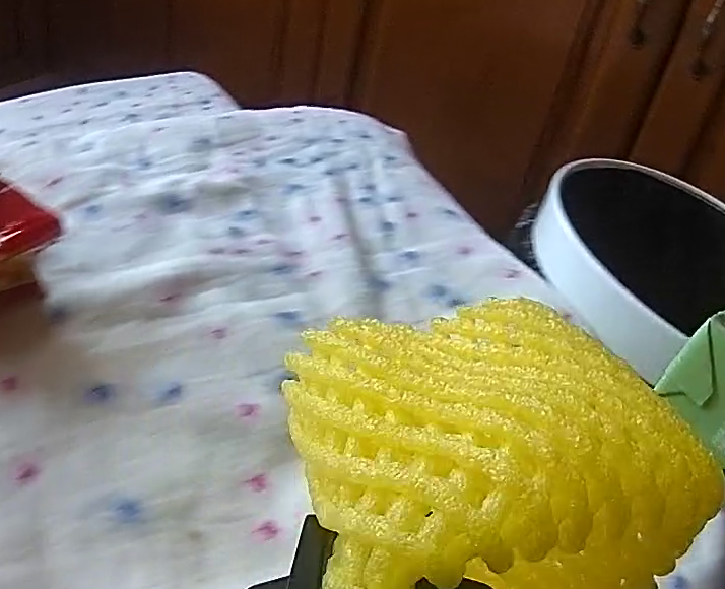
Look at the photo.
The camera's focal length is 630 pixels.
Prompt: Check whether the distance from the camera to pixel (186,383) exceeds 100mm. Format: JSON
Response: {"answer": true}

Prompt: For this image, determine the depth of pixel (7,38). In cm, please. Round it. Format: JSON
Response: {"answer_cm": 124}

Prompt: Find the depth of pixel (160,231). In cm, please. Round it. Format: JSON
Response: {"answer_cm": 28}

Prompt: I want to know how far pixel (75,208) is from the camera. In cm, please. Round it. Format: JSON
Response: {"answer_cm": 29}

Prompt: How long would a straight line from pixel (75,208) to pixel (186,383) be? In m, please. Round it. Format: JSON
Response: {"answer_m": 0.13}

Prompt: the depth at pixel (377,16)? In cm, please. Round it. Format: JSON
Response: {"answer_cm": 77}

